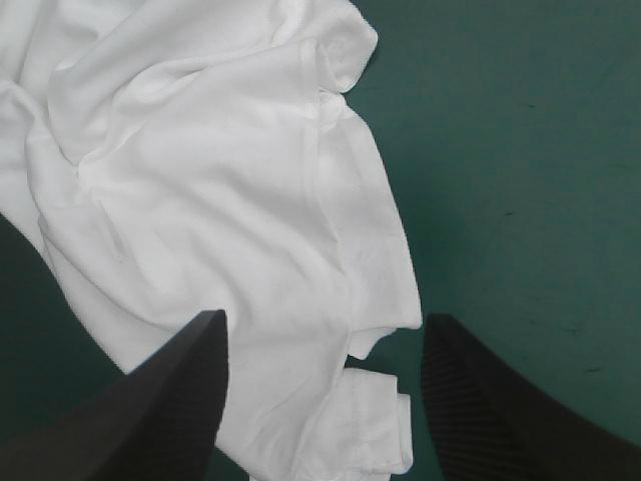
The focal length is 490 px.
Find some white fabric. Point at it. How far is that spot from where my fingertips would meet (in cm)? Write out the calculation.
Where the fingertips would meet: at (324, 347), depth ≈ 12.2 cm
White fabric: at (190, 165), depth ≈ 26.8 cm
Ahead = object depth − fingertip depth = 26.8 − 12.2 = 14.6 cm
Right of the fingertips ≈ -7.1 cm
Down from the fingertips ≈ -6.0 cm
Distance = √(ahead² + right² + down²) = √(14.6² + (-7.1)² + (-6.0)²) = 17.3 cm
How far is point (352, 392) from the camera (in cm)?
27.3
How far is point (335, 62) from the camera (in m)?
0.26
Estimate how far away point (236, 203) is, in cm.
27.3
